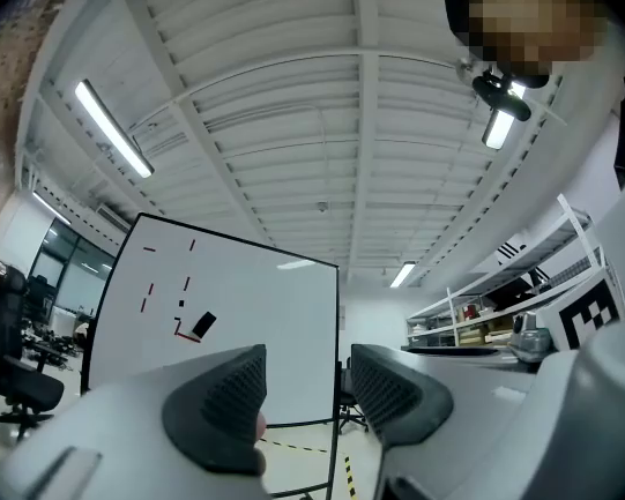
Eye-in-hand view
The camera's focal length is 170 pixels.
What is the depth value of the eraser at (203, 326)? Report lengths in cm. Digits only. 64.1
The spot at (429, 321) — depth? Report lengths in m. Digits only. 3.743
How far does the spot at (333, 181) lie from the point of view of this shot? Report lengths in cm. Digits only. 201.5
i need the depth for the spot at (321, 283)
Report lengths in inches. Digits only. 39.9
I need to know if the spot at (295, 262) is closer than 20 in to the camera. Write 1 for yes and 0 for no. 0
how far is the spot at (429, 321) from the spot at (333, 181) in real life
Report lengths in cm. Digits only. 413.9
